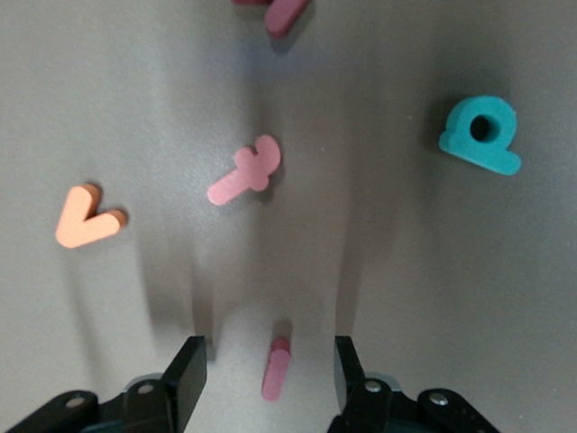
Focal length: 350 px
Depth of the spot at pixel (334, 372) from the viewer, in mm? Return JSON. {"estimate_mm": 164}
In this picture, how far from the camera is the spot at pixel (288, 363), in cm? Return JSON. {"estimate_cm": 15.6}
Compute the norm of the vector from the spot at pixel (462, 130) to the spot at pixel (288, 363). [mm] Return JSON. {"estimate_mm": 122}
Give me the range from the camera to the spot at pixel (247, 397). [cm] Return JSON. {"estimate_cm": 16.6}
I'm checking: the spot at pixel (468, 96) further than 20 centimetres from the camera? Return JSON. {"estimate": false}
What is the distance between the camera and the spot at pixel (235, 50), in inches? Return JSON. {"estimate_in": 5.1}
